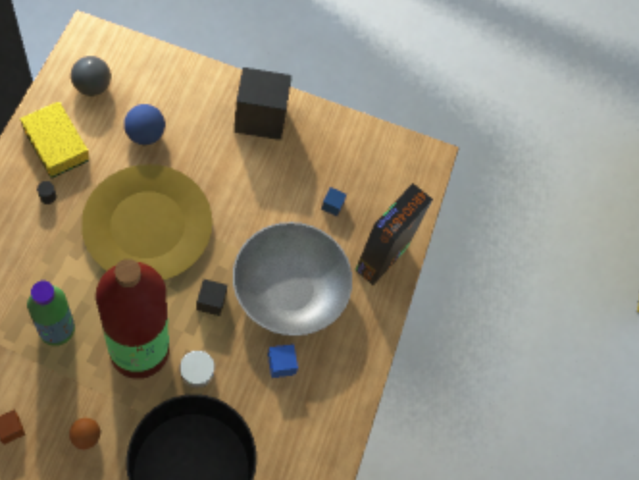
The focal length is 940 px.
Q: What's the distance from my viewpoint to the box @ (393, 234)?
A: ~1.32 m
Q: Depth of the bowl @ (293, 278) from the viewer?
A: ~1.46 m
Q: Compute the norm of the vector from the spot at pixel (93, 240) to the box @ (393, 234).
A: ~0.47 m
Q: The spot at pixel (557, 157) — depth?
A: ~2.53 m
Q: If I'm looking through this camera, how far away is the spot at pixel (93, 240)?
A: ~1.44 m
